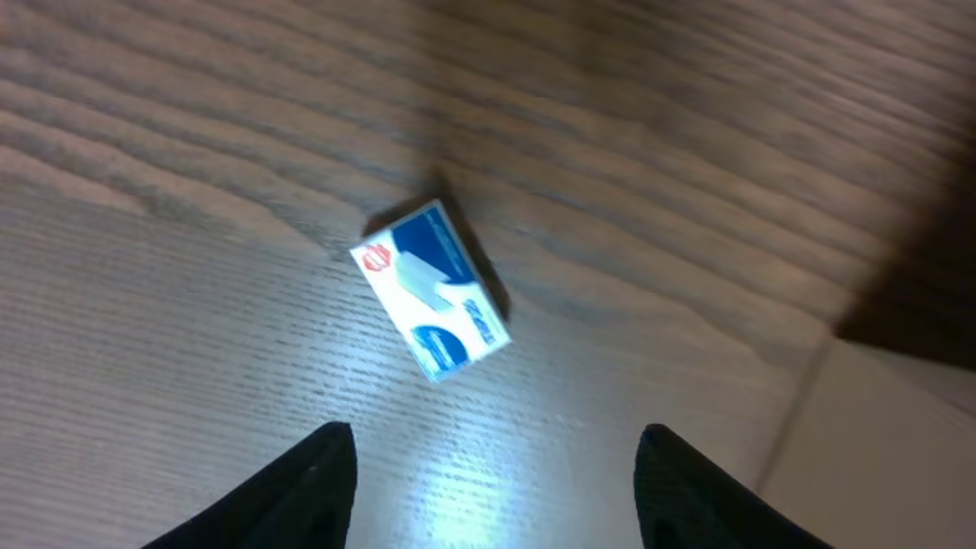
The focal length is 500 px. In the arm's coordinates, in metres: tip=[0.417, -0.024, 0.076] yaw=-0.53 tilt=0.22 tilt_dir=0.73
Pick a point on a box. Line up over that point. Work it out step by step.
Box: at (412, 258)
Going straight down, the gripper lands at: (474, 329)
Offset right in the picture ≈ -0.019 m
Offset up in the picture ≈ 0.023 m
Picture right, in the arm's axes = (cos(yaw), sin(yaw)) = (cos(-0.53), sin(-0.53)) = (0.863, -0.506)
Picture up, in the arm's axes = (-sin(yaw), cos(yaw)) = (0.506, 0.863)
Move = offset right · picture right + offset up · picture up = -0.019 · (0.863, -0.506) + 0.023 · (0.506, 0.863) = (-0.005, 0.029) m
Goal = tip + move = (0.417, -0.024) + (-0.005, 0.029) = (0.412, 0.005) m
Distance to move = √((-0.005)² + 0.029²) = 0.029 m
Lined up before the move (within 0.02 m)? 0.029 ≥ 0.02, so no
